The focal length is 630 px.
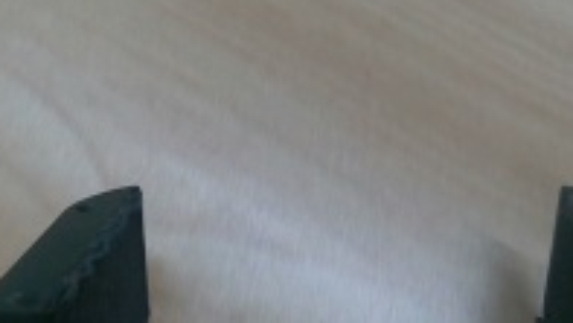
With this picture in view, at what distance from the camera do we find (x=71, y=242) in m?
0.076

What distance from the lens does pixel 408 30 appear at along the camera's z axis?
0.437ft

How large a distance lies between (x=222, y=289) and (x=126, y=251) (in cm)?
3.1

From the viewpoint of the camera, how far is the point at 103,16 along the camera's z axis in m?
0.134

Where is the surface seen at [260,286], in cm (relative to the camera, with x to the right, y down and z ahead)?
(-0.4, 2.2, 10.9)

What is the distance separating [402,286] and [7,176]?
75mm

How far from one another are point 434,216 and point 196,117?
0.161 ft

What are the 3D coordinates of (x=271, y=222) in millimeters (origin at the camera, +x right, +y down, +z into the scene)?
(-3, 11, 114)

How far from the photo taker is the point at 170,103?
0.125 m

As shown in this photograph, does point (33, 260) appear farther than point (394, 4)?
No

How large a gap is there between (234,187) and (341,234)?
0.85 inches

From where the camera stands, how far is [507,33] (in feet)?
0.438

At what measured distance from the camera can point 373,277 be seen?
11.0cm

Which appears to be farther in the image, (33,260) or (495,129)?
(495,129)

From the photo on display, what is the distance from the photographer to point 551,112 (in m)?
0.125

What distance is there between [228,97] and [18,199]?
4.3 cm

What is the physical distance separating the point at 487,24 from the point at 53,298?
106mm

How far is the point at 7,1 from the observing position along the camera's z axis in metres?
0.135

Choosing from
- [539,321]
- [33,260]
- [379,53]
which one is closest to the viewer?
[33,260]

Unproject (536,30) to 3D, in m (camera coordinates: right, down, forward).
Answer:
(0.053, -0.027, 0.134)

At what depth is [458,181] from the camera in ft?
0.389

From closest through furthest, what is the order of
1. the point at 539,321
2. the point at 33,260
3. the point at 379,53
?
1. the point at 33,260
2. the point at 539,321
3. the point at 379,53

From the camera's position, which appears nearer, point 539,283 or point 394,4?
point 539,283
